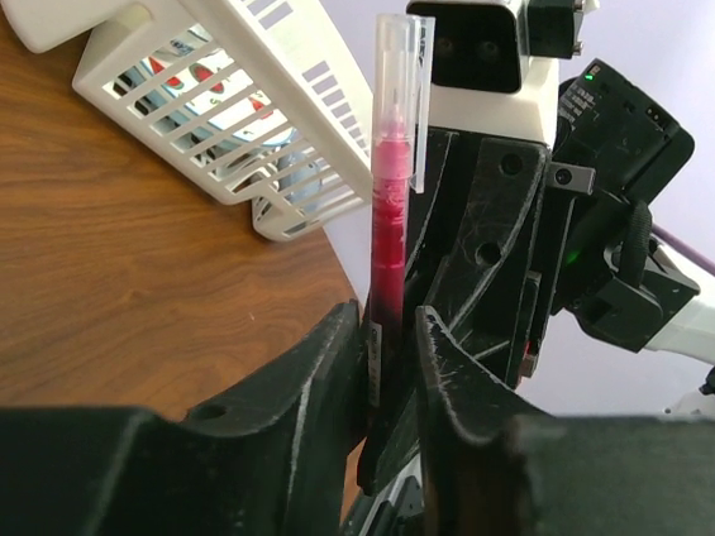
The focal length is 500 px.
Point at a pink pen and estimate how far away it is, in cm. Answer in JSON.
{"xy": [403, 36], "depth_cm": 12.1}
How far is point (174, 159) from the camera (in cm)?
43.9
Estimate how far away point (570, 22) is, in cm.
16.9
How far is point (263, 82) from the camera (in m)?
0.388
